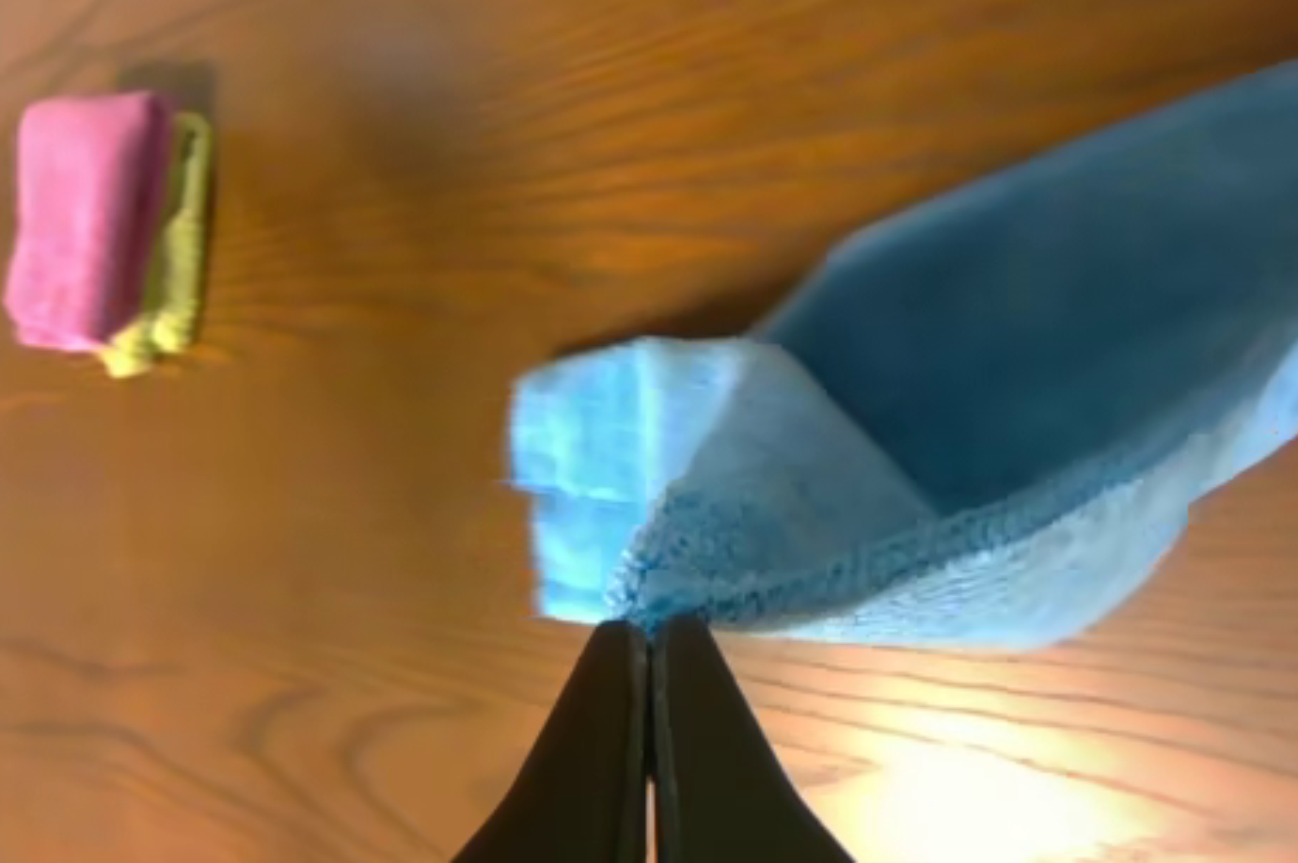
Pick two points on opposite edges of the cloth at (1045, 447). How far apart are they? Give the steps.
Real size ≈ 12.8 cm
Opposite edges: (944, 197), (1111, 610)
Size in pixels = √((1111 - 944)² + (610 - 197)²) = 445 px
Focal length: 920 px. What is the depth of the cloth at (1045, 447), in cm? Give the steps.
Depth = focal length · real size / size in pixels = 920 · 12.8 / 445 = 26.5 cm
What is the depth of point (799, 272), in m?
0.315
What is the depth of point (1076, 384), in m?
0.243
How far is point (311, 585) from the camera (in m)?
0.485
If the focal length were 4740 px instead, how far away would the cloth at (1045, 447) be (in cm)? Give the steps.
Depth = focal length · real size / size in pixels = 4740 · 12.8 / 445 = 136.3 cm
